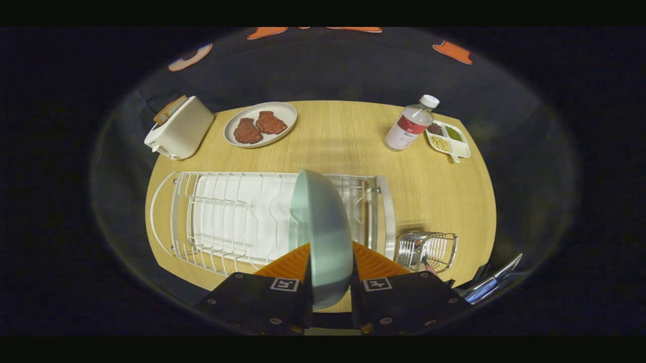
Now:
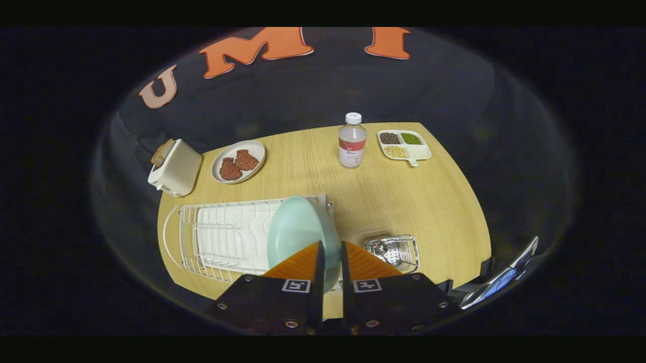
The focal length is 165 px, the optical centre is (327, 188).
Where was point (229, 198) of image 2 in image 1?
[241, 165]
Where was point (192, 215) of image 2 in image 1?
[191, 185]
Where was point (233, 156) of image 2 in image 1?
[254, 117]
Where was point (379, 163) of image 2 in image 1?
[423, 152]
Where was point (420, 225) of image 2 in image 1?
[450, 223]
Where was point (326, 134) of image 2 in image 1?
[369, 109]
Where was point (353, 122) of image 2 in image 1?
[423, 103]
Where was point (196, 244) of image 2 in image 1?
[194, 221]
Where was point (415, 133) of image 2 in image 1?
[457, 130]
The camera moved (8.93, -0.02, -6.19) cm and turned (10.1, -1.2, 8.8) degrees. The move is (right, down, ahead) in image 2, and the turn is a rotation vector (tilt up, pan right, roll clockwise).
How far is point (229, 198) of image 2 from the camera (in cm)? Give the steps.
In image 1: (241, 165)
Lens distortion: too large to triangulate
Depth ≈ 40.9 cm
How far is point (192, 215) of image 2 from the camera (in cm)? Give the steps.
In image 1: (191, 185)
Lens distortion: too large to triangulate
Depth ≈ 37.9 cm
